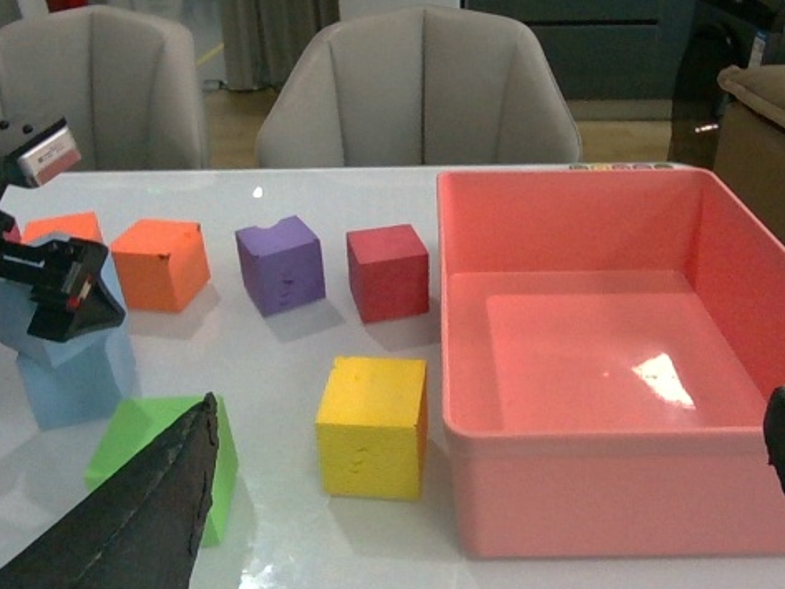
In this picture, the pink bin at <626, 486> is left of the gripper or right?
For the pink bin at <626, 486>, it's right.
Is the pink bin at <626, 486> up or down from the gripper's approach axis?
Shift down.
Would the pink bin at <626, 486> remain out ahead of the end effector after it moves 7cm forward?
yes
